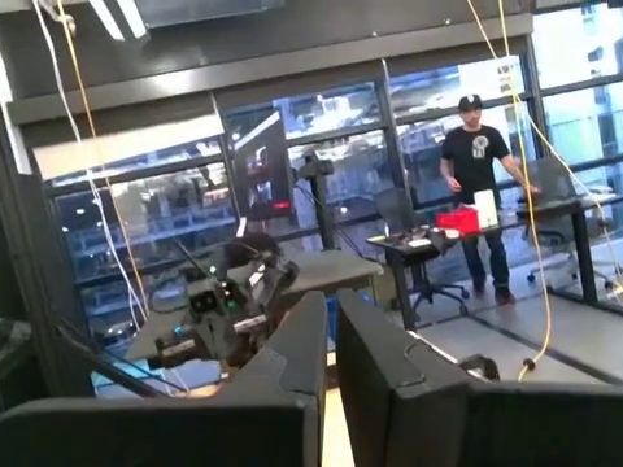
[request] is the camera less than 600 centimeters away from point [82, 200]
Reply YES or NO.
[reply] YES.
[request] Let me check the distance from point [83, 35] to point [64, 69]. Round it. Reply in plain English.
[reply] Around 31 centimeters.
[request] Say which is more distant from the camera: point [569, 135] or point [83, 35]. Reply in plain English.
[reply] My answer is point [569, 135].
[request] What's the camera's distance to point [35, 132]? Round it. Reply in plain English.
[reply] Estimated at 326 centimeters.
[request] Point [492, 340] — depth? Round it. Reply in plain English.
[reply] Roughly 298 centimeters from the viewpoint.
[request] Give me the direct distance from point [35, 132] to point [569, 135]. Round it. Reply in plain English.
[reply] That's roughly 482 centimeters.
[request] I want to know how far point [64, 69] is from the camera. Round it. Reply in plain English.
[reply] About 318 centimeters.
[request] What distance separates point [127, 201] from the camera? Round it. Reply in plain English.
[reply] 347 centimeters or so.
